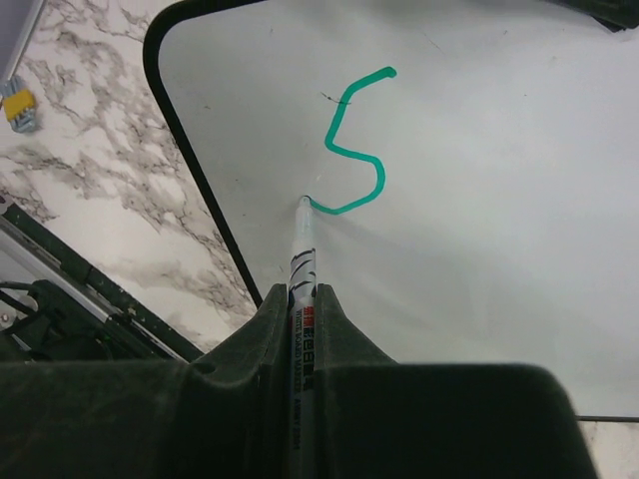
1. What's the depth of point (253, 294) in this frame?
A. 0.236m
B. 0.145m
A.
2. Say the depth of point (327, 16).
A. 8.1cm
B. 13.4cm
B.
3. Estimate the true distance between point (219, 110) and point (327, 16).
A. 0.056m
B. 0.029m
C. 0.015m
A.
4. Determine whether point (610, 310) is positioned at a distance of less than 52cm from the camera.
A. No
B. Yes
B.
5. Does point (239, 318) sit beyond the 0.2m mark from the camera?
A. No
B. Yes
B.
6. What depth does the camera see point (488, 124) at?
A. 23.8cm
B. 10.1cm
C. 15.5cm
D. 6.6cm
C.
